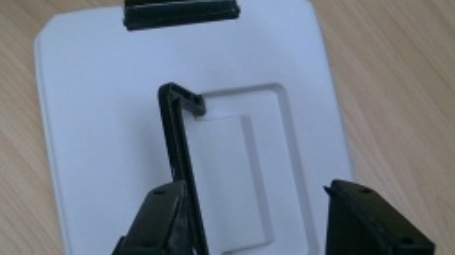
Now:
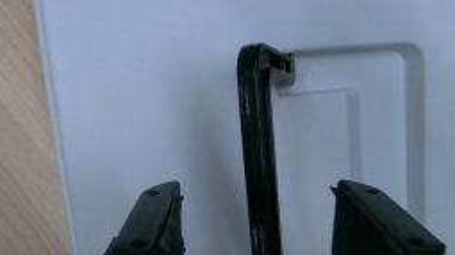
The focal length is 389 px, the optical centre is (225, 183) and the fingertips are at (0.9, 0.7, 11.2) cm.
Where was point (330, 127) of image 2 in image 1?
[234, 141]
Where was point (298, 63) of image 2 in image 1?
[207, 101]
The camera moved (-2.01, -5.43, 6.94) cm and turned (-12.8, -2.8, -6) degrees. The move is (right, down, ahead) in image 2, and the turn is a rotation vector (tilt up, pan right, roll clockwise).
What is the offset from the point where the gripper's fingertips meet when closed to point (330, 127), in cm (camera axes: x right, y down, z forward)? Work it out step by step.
In image 1: (234, 141)
Lens distortion: small
Without the rotation = (234, 141) rotated by (12.8, 2.8, 6) degrees = (263, 52)
Parallax in y = 52 − 127 = -75 px
Pixels from centre = 52 − 183 = -131 px
Depth = (focal length × move down − pixels from centre × move ahead) / parallax = (389 × (-5.43) − (-131) × 6.94) / (-75) = (-2112.27 − (-909.14)) / (-75) = -1203.13 / (-75) = 16.0 cm
Right of the camera = (x − centre x) × depth / focal length = (330 − 225) × 16.0 / 389 = 4.3 cm
Down from the camera = (y − centre y) × depth / focal length = (127 − 183) × 16.0 / 389 = -2.3 cm
From the fingertips = (right, down, depth) − fingertips = (4.3, -2.3, 16.0) − (0.9, 0.7, 11.2) = (3.4, -3.0, 4.8) cm
Between the fingers? no
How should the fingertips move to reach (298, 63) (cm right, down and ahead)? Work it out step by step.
In image 1: (207, 101)
Lens distortion: small
Without the rotation = (207, 101) rotated by (12.8, 2.8, 6) degrees = (240, 4)
Parallax in y = 4 − 63 = -59 px
Pixels from centre = 4 − 183 = -179 px
Depth = (focal length × move down − pixels from centre × move ahead) / parallax = (389 × (-5.43) − (-179) × 6.94) / (-59) = (-2112.27 − (-1242.26)) / (-59) = -870.01 / (-59) = 14.7 cm
Right of the camera = (x − centre x) × depth / focal length = (298 − 225) × 14.7 / 389 = 2.8 cm
Down from the camera = (y − centre y) × depth / focal length = (63 − 183) × 14.7 / 389 = -4.5 cm
From the fingertips = (right, down, depth) − fingertips = (2.8, -4.5, 14.7) − (0.9, 0.7, 11.2) = (1.9, -5.2, 3.5) cm
Between the fingers? no
